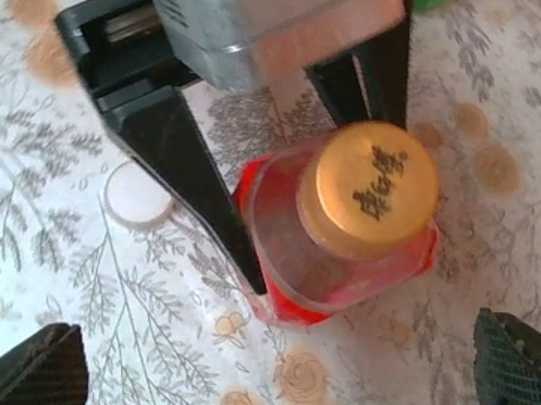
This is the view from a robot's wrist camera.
**Question:** In image coordinates, must the red bottle near <290, 235> move up or down to reach the orange cap near <368, 172>?
A) down B) up
**Answer:** B

**Question:** In terms of the image's left and right, which way does the orange cap near <368, 172> go to reach the white cap near <142, 195>?
A) left B) right
**Answer:** A

**Question:** Find the white cap near <142, 195> in the image. Is the red bottle near <290, 235> to the right or left of it?
A) right B) left
**Answer:** A

**Question:** Which is it for the white cap near <142, 195> to reach the orange cap near <368, 172>: farther from the camera, or closer to it?
A) closer B) farther
**Answer:** A

**Question:** After a forward step of 140 millimeters, would the gripper's fingertips sit beyond the red bottle near <290, 235>?
A) No B) Yes
**Answer:** B

